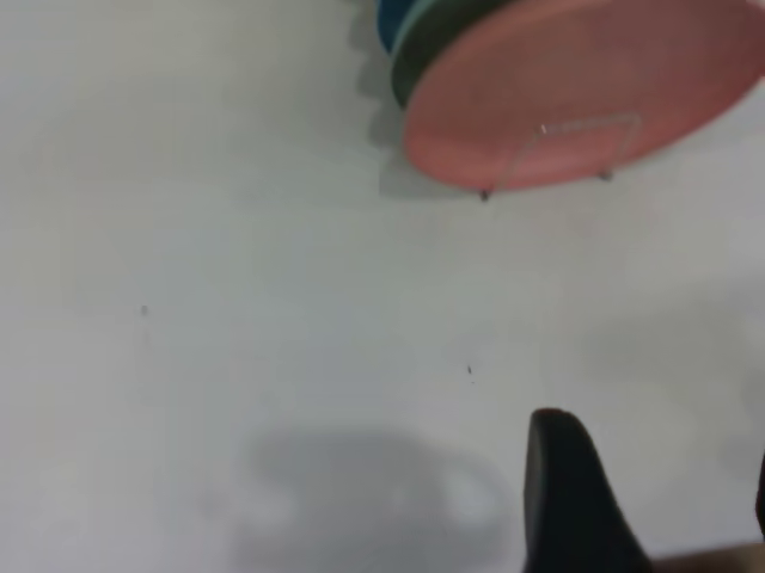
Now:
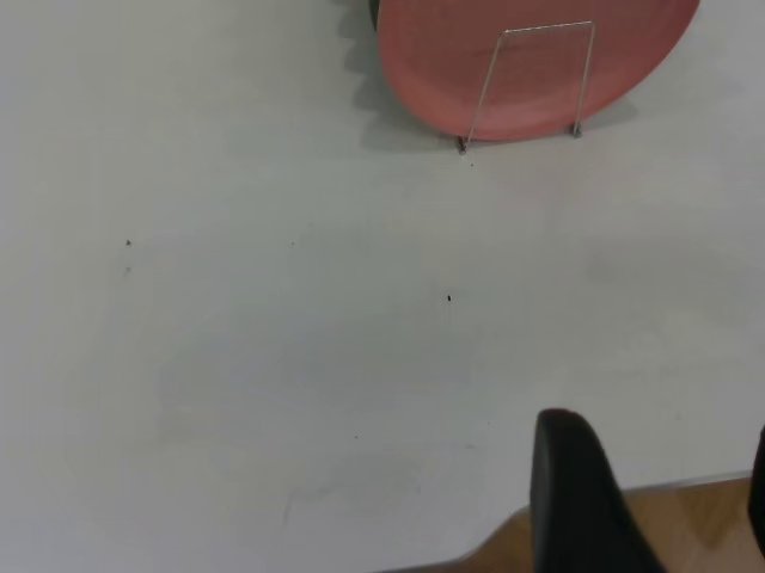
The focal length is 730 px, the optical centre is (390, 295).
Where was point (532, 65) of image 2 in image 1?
[566, 128]
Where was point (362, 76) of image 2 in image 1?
[377, 101]
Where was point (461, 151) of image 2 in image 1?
[484, 198]
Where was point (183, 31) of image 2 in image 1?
[176, 40]
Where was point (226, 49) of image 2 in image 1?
[226, 64]
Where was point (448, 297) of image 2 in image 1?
[469, 369]
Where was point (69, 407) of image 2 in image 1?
[106, 488]
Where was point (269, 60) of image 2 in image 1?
[274, 79]
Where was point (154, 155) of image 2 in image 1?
[160, 203]
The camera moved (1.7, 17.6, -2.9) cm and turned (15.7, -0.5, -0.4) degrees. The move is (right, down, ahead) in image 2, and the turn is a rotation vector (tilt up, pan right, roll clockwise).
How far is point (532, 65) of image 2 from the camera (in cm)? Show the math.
Match in image 1: (566, 128)
Lens distortion: small
With the camera's turn undone = (566, 128) rotated by (-15.7, 0.5, 0.4) degrees = (569, 332)
Parallax in y = 332 − 65 = 267 px
Pixels from centre = 332 − 295 = 37 px
Depth = (focal length × move down − pixels from centre × move ahead) ÷ parallax = (730 × 17.6 − 37 × (-2.9)) ÷ 267 = (12848 − (-107.3)) ÷ 267 = 12955.3 ÷ 267 = 48.5 cm
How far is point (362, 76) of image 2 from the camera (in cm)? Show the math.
Match in image 1: (377, 101)
Lens distortion: small
With the camera's turn undone = (377, 101) rotated by (-15.7, 0.5, 0.4) degrees = (384, 305)
Parallax in y = 305 − 76 = 229 px
Pixels from centre = 305 − 295 = 10 px
Depth = (focal length × move down − pixels from centre × move ahead) ÷ parallax = (730 × 17.6 − 10 × (-2.9)) ÷ 229 = (12848 − (-29)) ÷ 229 = 12877 ÷ 229 = 56.2 cm
